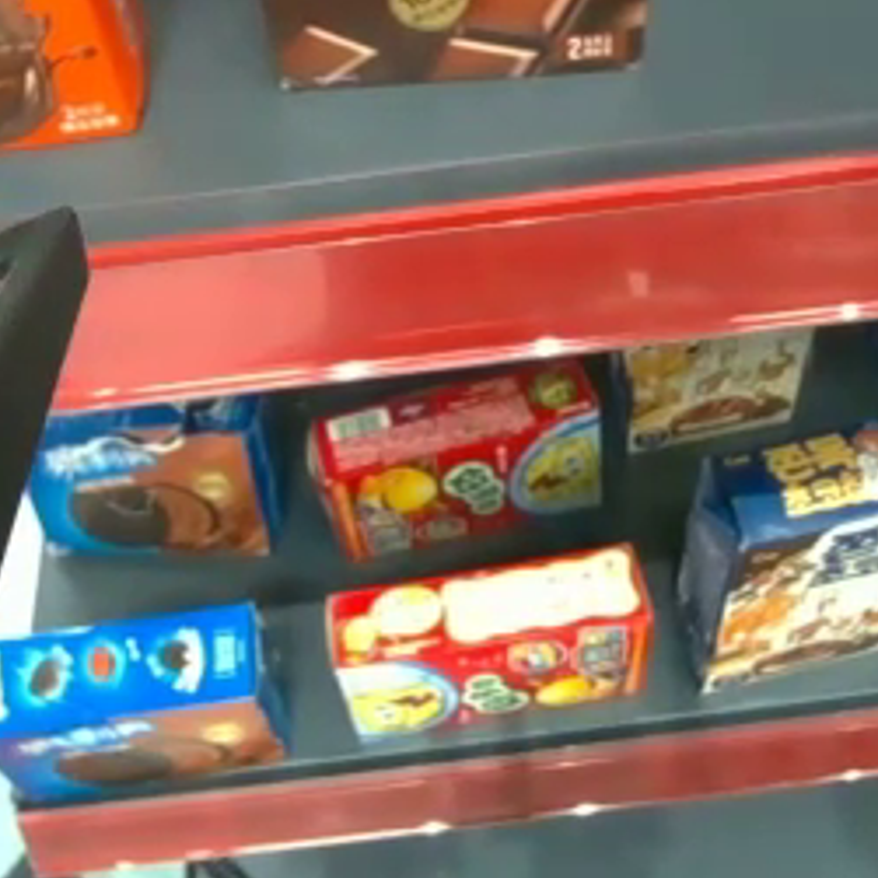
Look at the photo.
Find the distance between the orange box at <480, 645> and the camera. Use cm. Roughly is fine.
About 49 centimeters.
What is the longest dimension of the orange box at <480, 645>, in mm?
About 134 millimeters.
